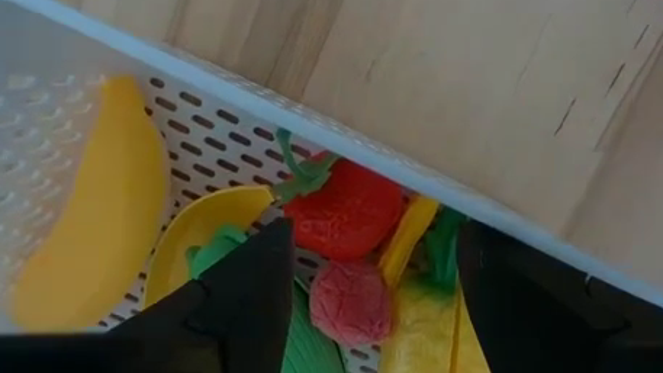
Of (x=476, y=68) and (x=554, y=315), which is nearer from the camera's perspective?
(x=554, y=315)

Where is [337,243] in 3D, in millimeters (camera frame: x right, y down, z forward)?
(2, 17, 147)

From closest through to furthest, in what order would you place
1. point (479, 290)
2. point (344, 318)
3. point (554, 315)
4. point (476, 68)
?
point (554, 315)
point (479, 290)
point (344, 318)
point (476, 68)

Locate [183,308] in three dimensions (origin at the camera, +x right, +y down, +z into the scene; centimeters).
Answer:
(-2.0, 1.7, 6.6)

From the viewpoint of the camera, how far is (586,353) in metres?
0.062

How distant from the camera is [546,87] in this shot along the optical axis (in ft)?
0.548

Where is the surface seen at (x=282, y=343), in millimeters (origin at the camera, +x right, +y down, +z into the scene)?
(-10, 31, 95)

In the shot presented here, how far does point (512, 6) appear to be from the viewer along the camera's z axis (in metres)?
0.159

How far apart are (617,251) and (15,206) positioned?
0.215 m

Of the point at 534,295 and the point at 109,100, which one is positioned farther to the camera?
the point at 109,100

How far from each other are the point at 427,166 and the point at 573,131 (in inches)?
2.19

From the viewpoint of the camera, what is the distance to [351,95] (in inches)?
6.57

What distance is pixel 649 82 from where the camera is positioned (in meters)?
0.167

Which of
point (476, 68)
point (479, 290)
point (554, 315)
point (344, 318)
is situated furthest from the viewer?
point (476, 68)

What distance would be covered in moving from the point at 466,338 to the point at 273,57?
0.112m

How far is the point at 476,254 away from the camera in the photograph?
0.311 ft

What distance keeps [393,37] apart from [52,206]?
12.7 centimetres

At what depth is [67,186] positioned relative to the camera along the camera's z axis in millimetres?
153

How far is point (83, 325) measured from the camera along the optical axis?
163mm

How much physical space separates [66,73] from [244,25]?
0.192 ft

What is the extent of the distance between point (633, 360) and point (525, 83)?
13.1 centimetres

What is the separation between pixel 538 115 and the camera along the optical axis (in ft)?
0.557

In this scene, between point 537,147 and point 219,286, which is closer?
point 219,286
